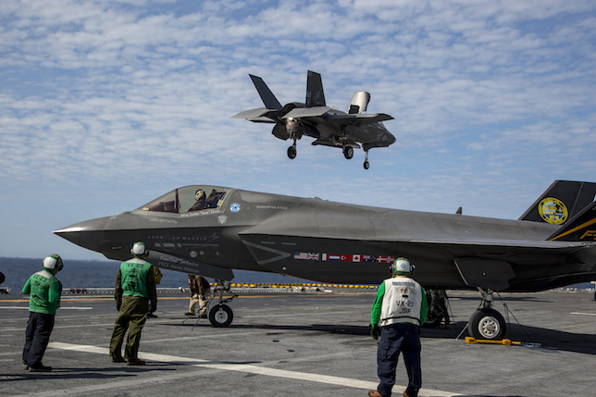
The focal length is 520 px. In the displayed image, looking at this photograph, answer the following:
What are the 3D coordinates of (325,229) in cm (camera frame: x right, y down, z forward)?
(73, 84, 1385)

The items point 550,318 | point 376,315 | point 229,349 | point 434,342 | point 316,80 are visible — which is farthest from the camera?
point 316,80

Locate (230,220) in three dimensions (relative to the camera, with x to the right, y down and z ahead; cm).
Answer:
(-183, 61, 1410)

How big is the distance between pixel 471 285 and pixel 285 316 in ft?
24.6

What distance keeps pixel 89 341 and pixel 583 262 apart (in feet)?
39.5

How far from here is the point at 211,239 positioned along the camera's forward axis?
13966 millimetres

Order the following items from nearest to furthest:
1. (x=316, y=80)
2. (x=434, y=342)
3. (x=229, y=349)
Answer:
(x=229, y=349) < (x=434, y=342) < (x=316, y=80)

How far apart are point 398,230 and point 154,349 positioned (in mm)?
7149

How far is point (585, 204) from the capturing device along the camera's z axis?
57.0 feet

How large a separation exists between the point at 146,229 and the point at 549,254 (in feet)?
34.6

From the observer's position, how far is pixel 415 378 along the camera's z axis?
6.64 metres

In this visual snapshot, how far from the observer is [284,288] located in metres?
43.9

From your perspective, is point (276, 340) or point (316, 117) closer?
point (276, 340)

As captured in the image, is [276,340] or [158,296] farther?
[158,296]

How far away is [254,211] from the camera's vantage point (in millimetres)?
14300

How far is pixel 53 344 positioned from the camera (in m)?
10.2

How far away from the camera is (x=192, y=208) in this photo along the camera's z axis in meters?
14.3

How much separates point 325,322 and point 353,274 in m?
3.98

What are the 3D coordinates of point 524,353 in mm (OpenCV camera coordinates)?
(4905, 3351, 11192)

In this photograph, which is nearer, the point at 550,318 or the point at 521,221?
the point at 521,221

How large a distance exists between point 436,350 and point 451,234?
13.6ft

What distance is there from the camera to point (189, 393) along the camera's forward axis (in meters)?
6.51

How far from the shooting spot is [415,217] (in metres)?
14.9
